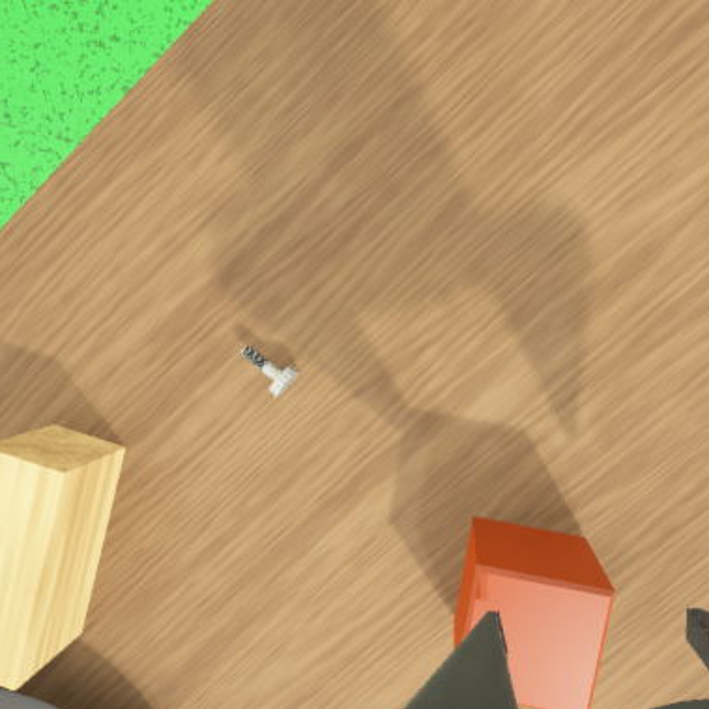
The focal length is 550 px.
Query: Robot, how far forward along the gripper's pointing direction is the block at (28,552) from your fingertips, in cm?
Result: 2.4 centimetres.
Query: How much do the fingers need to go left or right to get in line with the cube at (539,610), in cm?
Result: Left by 1.3 centimetres.
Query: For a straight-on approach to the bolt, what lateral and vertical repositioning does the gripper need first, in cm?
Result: Left by 10.2 centimetres; up by 6.5 centimetres.
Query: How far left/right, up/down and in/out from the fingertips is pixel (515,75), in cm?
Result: Left by 1.7 centimetres; up by 16.6 centimetres; forward by 5.4 centimetres.
